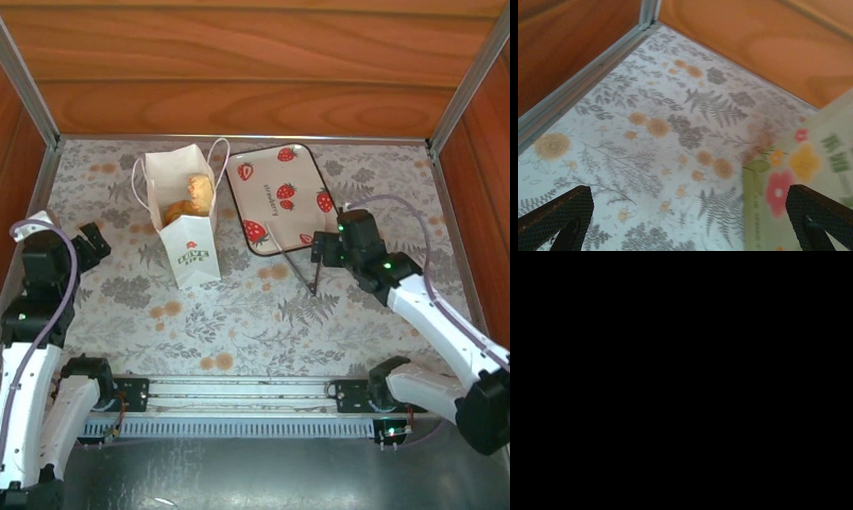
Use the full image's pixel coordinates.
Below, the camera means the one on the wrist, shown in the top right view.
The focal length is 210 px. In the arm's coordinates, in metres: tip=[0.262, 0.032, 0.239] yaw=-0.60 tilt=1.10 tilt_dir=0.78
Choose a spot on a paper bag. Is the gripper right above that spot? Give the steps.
Paper bag: at (803, 173)
Spot straight below the gripper: (632, 240)
Offset right in the picture ≈ 0.179 m
Offset up in the picture ≈ 0.063 m
Picture right, in the arm's axes = (cos(yaw), sin(yaw)) = (cos(-0.60), sin(-0.60)) = (0.825, -0.565)
Picture up, in the arm's axes = (-sin(yaw), cos(yaw)) = (0.565, 0.825)
Move = offset right · picture right + offset up · picture up = 0.179 · (0.825, -0.565) + 0.063 · (0.565, 0.825) = (0.183, -0.049) m
Target = tip + move = (0.262, 0.032) + (0.183, -0.049) = (0.445, -0.017) m
Length of the move = √(0.183² + (-0.049)²) = 0.189 m
Lined up (within 0.02 m)? 0.189 ≥ 0.02, so no
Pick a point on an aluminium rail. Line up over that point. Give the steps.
Aluminium rail: at (586, 78)
Spot straight below the gripper: (632, 240)
Offset right in the picture ≈ -0.132 m
Offset up in the picture ≈ 0.288 m
Picture right, in the arm's axes = (cos(yaw), sin(yaw)) = (cos(-0.60), sin(-0.60)) = (0.825, -0.565)
Picture up, in the arm's axes = (-sin(yaw), cos(yaw)) = (0.565, 0.825)
Move = offset right · picture right + offset up · picture up = -0.132 · (0.825, -0.565) + 0.288 · (0.565, 0.825) = (0.054, 0.312) m
Target = tip + move = (0.262, 0.032) + (0.054, 0.312) = (0.316, 0.344) m
Length of the move = √(0.054² + 0.312²) = 0.317 m
Lined up to begin with (within 0.02 m)? 0.317 ≥ 0.02, so no
